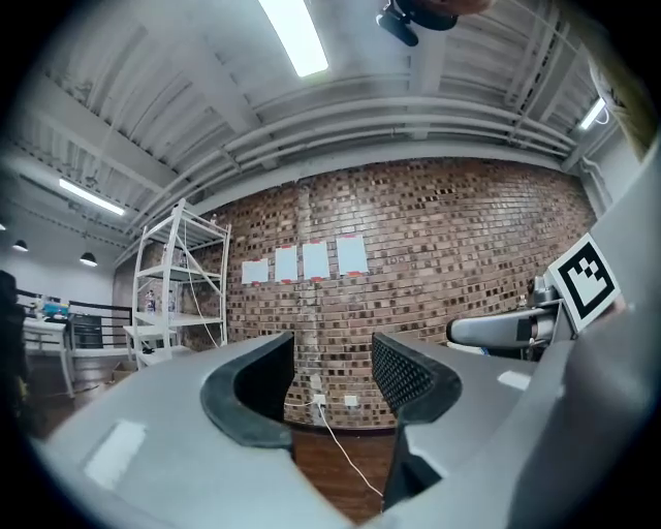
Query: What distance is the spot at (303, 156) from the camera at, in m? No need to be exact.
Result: 1.5
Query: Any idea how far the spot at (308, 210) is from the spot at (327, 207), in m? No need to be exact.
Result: 0.2
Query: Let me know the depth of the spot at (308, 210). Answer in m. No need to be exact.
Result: 1.4
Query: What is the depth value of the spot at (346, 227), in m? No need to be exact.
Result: 1.2
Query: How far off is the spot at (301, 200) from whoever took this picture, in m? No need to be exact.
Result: 1.4
